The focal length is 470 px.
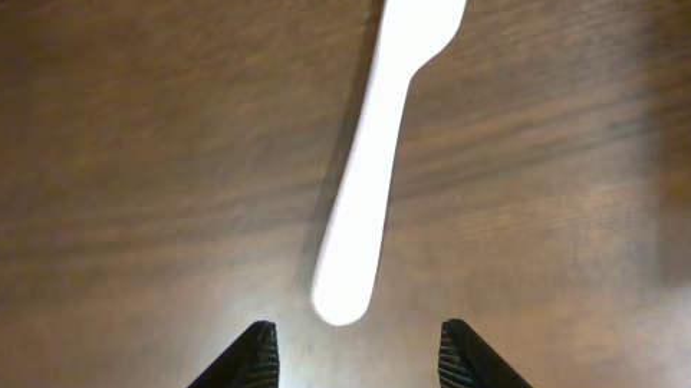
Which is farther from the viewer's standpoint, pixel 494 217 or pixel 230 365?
pixel 494 217

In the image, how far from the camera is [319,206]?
6.52 inches

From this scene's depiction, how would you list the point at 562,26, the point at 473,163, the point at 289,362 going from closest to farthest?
1. the point at 562,26
2. the point at 473,163
3. the point at 289,362

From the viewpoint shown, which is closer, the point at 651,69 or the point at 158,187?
the point at 651,69

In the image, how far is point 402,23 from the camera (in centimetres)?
13.5

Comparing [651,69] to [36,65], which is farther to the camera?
[36,65]

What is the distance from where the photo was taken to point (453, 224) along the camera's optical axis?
0.16 m

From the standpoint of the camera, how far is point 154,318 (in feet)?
0.64

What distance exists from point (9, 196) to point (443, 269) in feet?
0.54

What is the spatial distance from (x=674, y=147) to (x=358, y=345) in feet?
0.44

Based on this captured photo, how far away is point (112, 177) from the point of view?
0.558 feet

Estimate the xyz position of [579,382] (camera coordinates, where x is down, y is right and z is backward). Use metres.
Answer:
(0.076, 0.095, -0.186)

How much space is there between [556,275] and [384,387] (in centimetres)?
8.6

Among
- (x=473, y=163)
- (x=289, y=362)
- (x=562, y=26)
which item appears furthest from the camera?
(x=289, y=362)

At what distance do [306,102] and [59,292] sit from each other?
134 millimetres

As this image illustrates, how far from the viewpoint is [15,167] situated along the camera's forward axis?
0.17 metres

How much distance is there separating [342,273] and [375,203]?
32 millimetres

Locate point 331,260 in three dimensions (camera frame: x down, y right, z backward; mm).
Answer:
(24, -5, -173)

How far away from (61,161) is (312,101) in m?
0.10

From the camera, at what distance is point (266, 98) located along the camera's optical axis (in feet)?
0.50

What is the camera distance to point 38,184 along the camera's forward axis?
175mm

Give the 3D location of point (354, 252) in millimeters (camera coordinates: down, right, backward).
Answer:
(21, 3, -170)

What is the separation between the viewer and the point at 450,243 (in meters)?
0.17
